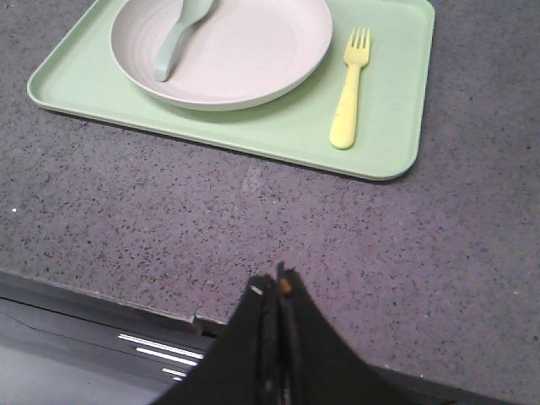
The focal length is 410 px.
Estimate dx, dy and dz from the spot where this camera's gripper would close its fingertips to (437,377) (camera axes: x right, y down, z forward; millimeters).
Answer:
(106, 86, 151)

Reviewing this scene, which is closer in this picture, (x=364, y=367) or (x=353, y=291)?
(x=364, y=367)

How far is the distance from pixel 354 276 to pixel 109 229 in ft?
0.638

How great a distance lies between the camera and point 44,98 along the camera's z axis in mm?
406

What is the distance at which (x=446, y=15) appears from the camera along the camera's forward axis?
469mm

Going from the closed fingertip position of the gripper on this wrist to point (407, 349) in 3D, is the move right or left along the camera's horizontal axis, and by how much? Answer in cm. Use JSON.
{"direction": "right", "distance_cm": 9.0}

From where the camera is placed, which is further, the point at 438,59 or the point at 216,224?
the point at 438,59

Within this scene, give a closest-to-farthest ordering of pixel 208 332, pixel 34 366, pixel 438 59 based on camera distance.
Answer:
pixel 208 332, pixel 438 59, pixel 34 366

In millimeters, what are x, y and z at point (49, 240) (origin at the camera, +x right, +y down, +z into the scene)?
(-170, 38, 328)

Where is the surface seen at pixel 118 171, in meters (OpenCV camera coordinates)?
(-0.129, -0.018, 0.362)

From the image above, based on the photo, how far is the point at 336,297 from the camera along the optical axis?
297 millimetres

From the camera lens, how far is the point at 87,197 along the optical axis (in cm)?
34.8

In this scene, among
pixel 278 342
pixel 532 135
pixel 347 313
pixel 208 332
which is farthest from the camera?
pixel 532 135

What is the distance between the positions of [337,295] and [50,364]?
0.972 m

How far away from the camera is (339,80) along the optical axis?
0.416 meters

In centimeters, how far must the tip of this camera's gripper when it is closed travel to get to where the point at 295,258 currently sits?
20.0

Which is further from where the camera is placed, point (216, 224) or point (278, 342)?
point (216, 224)

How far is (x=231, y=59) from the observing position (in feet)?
1.432

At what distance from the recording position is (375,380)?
0.066m

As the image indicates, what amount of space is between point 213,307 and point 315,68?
0.858 ft

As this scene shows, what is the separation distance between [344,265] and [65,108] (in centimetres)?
29.0

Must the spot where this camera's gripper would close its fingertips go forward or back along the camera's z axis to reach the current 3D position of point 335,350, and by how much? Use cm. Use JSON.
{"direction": "back", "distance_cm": 4.1}

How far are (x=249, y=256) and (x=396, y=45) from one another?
28.2 cm

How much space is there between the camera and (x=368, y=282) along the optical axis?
0.303m

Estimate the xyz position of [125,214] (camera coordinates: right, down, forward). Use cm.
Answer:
(-11.5, 1.8, 33.9)

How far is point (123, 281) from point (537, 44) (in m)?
0.467

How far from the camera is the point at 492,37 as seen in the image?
1.466 ft
